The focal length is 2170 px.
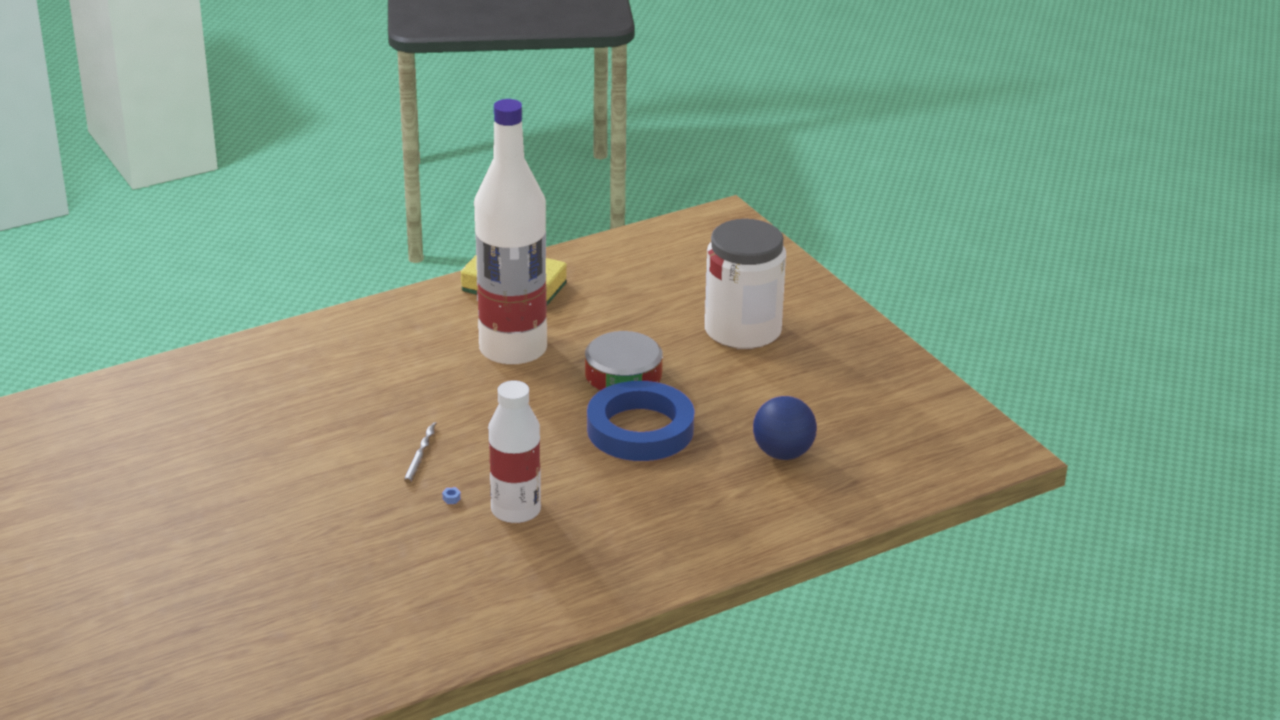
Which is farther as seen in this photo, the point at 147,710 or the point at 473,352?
the point at 473,352

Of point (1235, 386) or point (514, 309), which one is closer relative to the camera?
point (514, 309)

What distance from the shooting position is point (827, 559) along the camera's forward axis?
2141 millimetres

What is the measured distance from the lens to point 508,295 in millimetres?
2354

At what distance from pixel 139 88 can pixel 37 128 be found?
0.22 meters

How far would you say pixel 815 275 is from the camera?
257.0cm

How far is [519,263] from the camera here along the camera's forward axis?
7.656 feet

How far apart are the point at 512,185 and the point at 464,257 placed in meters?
1.79

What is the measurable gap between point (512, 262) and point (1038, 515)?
1.39m

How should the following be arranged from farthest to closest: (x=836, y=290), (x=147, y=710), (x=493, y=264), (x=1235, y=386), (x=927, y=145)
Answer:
(x=927, y=145) → (x=1235, y=386) → (x=836, y=290) → (x=493, y=264) → (x=147, y=710)

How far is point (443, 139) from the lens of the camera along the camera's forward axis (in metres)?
4.47

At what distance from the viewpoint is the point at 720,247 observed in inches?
93.60

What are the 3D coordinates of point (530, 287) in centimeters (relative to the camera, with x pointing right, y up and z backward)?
(-11.9, 7.9, -235.7)

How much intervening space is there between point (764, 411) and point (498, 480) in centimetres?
29.1

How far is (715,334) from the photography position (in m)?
2.44

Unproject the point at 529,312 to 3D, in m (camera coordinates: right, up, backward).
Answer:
(-0.121, 0.052, -2.373)

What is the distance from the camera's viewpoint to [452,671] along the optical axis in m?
1.98
